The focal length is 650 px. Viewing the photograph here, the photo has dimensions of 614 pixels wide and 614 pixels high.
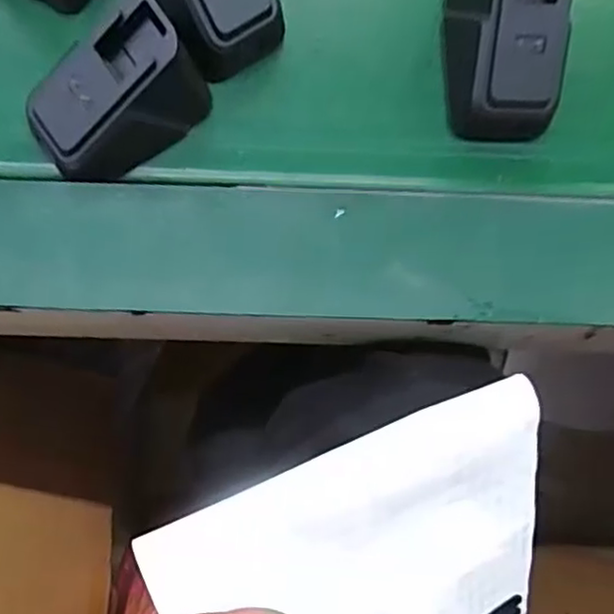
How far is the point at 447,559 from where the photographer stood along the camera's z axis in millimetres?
273

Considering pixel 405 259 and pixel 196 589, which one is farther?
pixel 405 259

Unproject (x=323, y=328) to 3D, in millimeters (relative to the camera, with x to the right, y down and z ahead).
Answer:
(6, 13, 302)

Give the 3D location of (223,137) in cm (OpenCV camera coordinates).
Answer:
(-3.8, -6.7, 29.3)

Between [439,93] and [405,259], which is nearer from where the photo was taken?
[405,259]

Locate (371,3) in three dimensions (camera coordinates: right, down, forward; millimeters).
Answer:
(24, -122, 316)

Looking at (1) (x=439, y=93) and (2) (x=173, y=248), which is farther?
(1) (x=439, y=93)

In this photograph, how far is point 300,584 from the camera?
9.53 inches

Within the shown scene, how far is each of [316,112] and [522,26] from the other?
3.21 inches

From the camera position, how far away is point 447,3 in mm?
319

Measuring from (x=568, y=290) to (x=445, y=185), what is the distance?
67mm

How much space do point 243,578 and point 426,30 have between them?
0.241 metres

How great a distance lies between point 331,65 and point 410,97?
0.119ft

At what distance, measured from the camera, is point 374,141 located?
1.001 feet

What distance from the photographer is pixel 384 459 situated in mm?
253

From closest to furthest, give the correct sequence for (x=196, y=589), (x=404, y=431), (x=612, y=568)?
(x=196, y=589)
(x=404, y=431)
(x=612, y=568)

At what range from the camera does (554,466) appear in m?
1.128

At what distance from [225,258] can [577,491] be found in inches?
40.24

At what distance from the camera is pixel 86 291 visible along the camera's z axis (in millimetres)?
257

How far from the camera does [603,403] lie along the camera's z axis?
1002 millimetres

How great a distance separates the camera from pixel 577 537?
3.599ft

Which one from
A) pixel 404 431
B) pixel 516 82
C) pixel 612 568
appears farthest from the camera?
pixel 612 568

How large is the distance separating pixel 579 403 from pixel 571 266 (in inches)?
31.15
